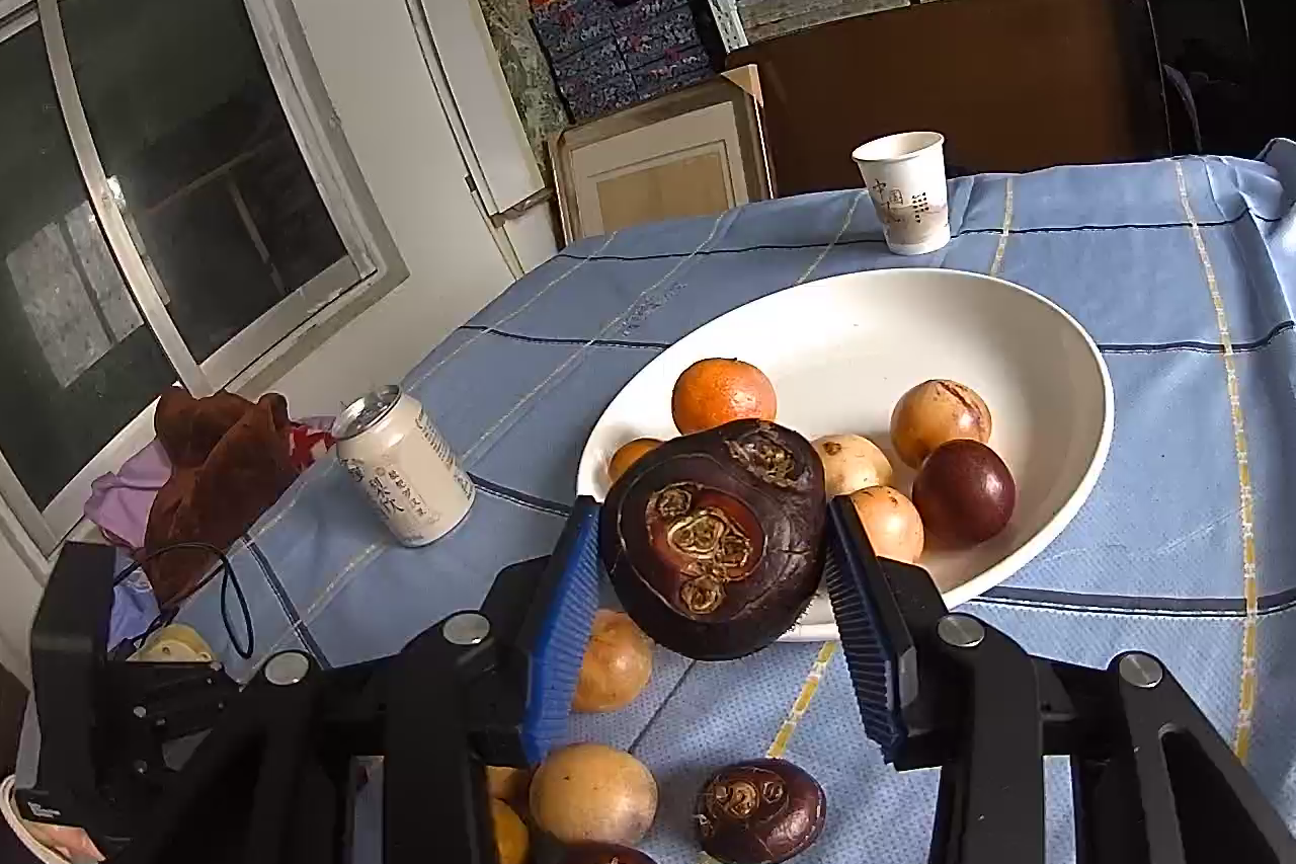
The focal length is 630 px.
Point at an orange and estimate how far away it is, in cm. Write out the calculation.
Pixel: (715, 392)
Endpoints: (673, 400), (770, 384)
Size in pixels = √((770 − 673)² + (400 − 384)²) = 98 px
Physical size ≈ 4.3 cm
Distance from the camera = focal length × physical size ÷ size in pixels = 630 × 4.3 ÷ 98 = 27.6 cm
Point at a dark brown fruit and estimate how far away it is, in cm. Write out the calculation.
Pixel: (715, 525)
Endpoints: (600, 539), (822, 539)
Size in pixels = 822 − 600 = 222 px
Physical size ≈ 4.0 cm
Distance from the camera = focal length × physical size ÷ size in pixels = 630 × 4.0 ÷ 222 = 11.4 cm
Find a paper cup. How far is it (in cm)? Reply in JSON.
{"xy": [901, 168], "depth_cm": 43.0}
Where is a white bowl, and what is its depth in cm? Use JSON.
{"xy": [839, 346], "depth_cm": 37.5}
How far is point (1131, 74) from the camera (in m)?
0.892
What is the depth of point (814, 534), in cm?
10.9
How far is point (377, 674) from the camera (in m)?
0.070
